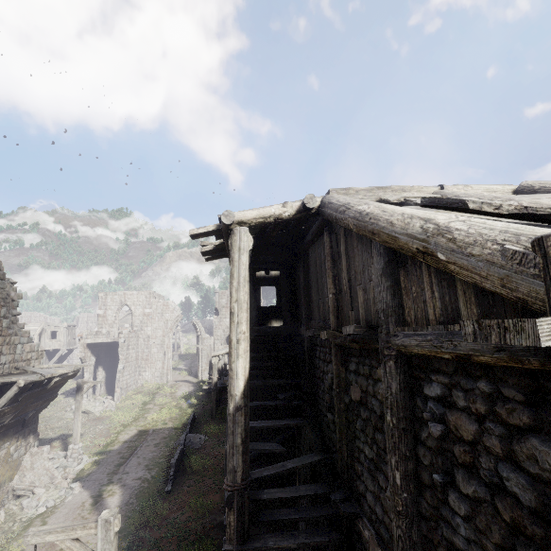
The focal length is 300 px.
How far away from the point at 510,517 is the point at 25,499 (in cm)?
1931

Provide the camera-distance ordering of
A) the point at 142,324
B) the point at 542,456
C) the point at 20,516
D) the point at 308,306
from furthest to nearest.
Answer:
the point at 142,324
the point at 20,516
the point at 308,306
the point at 542,456

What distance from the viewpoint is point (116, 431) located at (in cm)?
2179

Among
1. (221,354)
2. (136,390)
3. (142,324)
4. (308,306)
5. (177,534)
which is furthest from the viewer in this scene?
(142,324)

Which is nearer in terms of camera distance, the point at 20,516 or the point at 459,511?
the point at 459,511

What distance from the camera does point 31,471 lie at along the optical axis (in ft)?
48.2

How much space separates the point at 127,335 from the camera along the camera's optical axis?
1214 inches

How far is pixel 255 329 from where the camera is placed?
420 inches

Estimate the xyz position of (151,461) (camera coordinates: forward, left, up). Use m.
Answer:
(17.19, 7.09, -10.64)

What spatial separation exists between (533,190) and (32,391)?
1876cm

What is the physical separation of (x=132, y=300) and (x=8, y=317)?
18.8 meters

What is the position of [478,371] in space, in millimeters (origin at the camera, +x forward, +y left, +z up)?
(2601, -1714, -813)

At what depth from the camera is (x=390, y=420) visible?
3736mm

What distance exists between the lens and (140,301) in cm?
3511

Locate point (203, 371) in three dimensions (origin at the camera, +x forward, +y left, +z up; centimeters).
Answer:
(3505, 838, -1120)

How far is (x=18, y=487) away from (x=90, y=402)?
13.9 meters

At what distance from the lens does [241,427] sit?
5798 millimetres

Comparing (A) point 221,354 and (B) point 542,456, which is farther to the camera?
(A) point 221,354

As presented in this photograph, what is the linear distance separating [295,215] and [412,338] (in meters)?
4.21

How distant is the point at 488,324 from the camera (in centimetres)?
167

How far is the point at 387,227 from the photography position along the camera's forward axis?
3.91 m

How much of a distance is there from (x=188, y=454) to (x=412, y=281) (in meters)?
19.5
